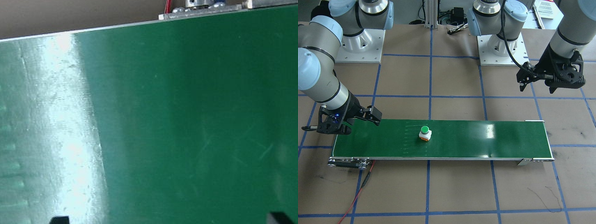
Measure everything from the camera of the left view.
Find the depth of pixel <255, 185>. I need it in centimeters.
20.9
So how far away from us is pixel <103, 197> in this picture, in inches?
9.0
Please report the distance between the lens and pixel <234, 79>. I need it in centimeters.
19.3
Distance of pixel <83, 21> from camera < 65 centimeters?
yes
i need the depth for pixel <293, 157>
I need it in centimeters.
20.1
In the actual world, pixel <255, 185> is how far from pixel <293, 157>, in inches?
1.1
